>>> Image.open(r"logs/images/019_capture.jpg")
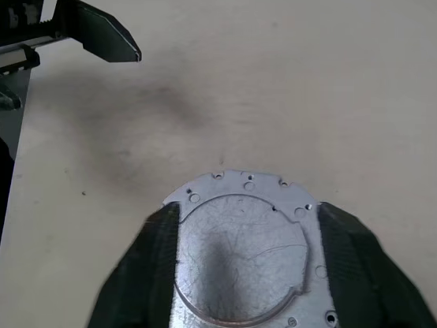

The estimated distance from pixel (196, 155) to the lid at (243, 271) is 5 inches.
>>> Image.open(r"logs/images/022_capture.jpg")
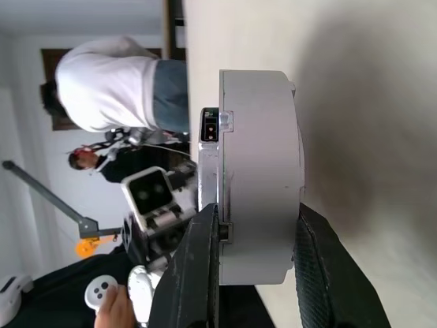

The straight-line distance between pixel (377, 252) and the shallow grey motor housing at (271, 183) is 2 inches.
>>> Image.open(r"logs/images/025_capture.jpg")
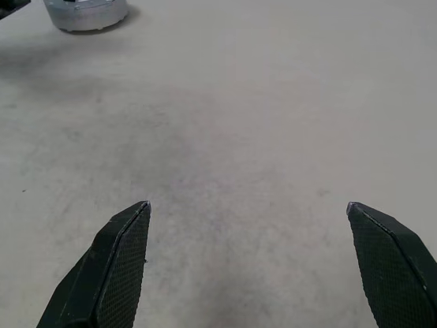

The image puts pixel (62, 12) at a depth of 13 inches.
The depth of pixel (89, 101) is 10 inches.
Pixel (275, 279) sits 6 inches from the camera.
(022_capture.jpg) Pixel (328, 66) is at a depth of 5 inches.
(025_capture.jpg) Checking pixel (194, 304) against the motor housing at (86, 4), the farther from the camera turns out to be the motor housing at (86, 4).
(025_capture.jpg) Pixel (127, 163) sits 8 inches from the camera.
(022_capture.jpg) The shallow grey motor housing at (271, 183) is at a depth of 3 inches.
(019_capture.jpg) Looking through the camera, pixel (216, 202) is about 5 inches away.
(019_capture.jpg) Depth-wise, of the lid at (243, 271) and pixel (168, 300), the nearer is pixel (168, 300).
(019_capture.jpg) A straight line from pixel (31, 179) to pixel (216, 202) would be 7 inches long.
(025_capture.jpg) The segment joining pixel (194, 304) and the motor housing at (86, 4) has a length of 13 inches.
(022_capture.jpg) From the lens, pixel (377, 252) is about 4 inches away.
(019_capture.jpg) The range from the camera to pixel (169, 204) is 4 inches.
